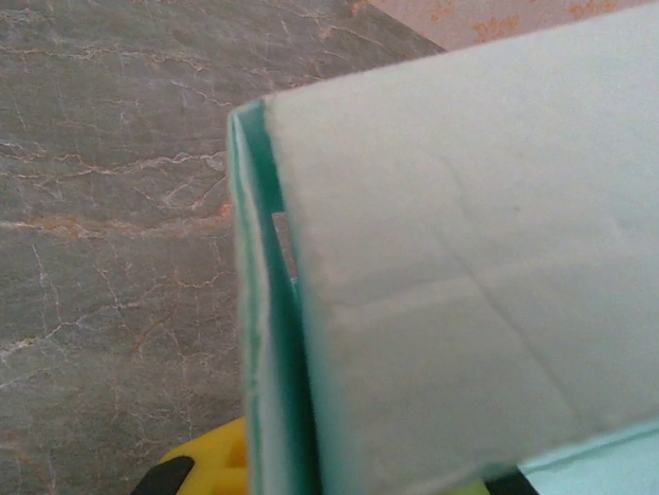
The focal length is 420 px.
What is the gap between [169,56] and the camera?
9.56 inches

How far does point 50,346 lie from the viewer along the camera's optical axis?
153 mm

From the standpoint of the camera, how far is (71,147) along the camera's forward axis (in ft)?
0.62

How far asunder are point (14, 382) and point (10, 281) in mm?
38

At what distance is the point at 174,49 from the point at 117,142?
81mm

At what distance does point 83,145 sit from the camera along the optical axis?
0.19 meters

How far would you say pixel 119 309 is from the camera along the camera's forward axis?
0.561 ft

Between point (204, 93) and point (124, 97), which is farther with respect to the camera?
point (204, 93)

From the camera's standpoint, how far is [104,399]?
15.5 centimetres

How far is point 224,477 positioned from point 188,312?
13.2 centimetres

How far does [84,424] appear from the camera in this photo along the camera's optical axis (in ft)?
0.49

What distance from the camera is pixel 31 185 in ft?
0.57

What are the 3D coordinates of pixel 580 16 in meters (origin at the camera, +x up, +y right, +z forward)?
(0.235, 0.255, 0.422)

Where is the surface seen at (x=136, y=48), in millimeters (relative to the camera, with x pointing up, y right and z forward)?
(113, -109, 234)

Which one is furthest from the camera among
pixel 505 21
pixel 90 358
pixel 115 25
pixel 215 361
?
pixel 505 21

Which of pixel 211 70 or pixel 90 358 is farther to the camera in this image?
pixel 211 70

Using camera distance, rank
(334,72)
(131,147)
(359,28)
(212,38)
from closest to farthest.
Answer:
(131,147)
(212,38)
(334,72)
(359,28)

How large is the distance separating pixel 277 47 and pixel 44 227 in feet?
0.67

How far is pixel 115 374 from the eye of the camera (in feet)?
0.53

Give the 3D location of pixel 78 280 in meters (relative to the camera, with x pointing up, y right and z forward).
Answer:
(-0.014, -0.102, 0.167)

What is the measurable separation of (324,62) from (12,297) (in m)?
0.26

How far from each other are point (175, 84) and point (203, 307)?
0.13 metres

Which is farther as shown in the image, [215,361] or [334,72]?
[334,72]
